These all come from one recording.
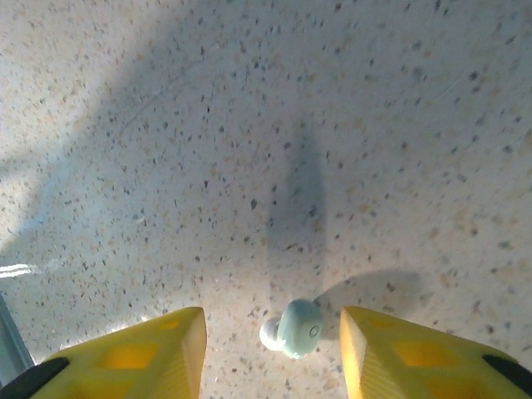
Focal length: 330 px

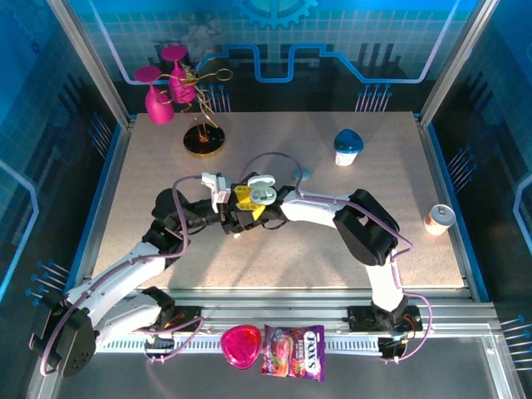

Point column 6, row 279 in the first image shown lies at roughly twenty-four centimetres from the camera.
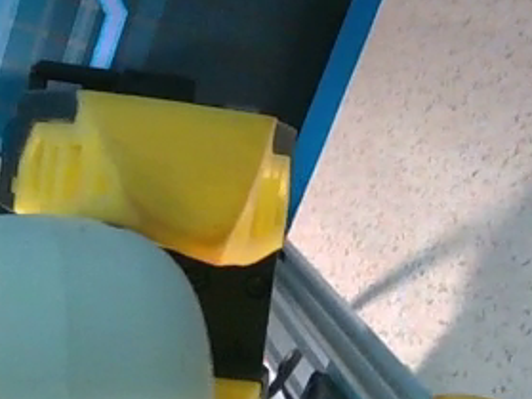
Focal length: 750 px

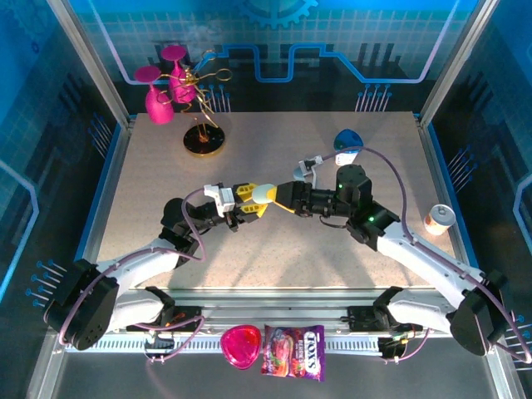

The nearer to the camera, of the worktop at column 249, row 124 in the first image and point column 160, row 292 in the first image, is the worktop at column 249, row 124 in the first image.
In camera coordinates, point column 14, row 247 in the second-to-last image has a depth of eight centimetres.
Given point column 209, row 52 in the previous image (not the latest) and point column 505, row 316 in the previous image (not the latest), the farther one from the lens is point column 209, row 52 in the previous image (not the latest).
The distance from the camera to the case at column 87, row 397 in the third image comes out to eight centimetres.
